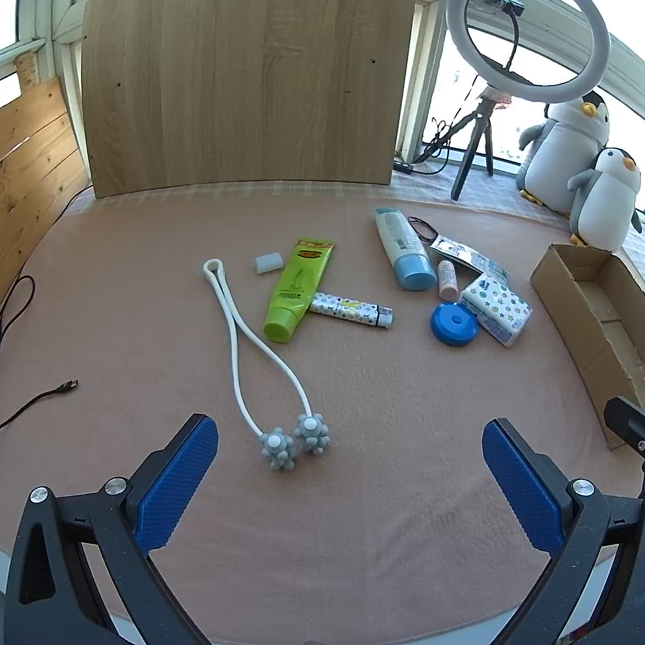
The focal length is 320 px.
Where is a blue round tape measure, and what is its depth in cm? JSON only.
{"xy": [454, 325], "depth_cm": 31.0}
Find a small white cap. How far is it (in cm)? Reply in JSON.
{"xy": [272, 262], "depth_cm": 34.3}
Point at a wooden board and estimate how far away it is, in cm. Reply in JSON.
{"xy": [217, 73], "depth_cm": 34.1}
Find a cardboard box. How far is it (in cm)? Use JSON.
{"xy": [620, 344], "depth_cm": 33.5}
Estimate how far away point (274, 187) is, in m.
0.464
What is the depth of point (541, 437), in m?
0.256
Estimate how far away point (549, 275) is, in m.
0.345
